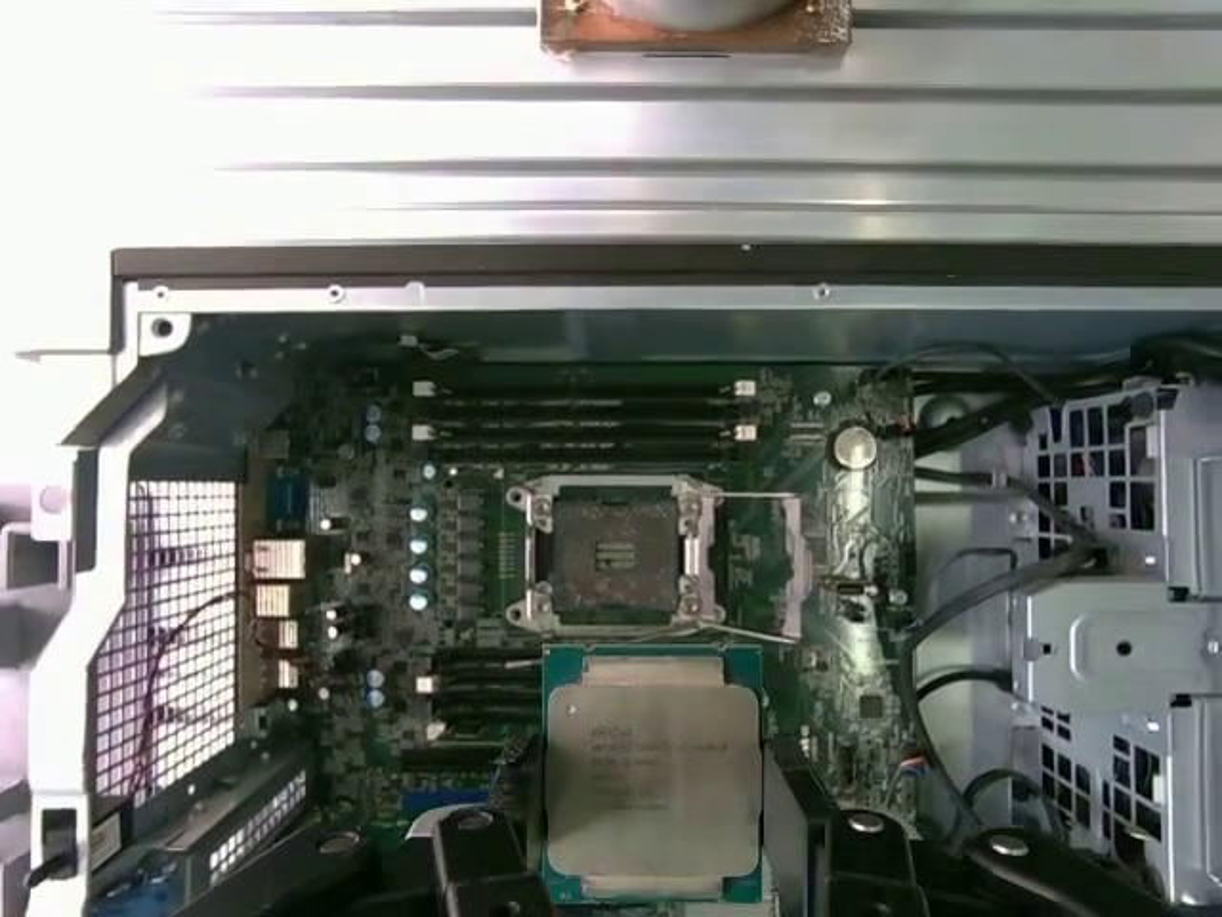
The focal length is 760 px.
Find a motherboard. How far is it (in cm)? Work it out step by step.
Pixel: (472, 516)
Edge pixels: (256, 595), (909, 595)
Size in the image = 909 - 256 = 653 px
Actual size ≈ 29.9 cm
Depth = focal length · actual size / size in the image = 760 · 29.9 / 653 = 34.8 cm
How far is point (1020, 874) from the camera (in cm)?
9.9
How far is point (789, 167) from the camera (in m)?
0.387
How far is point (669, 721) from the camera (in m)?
0.152
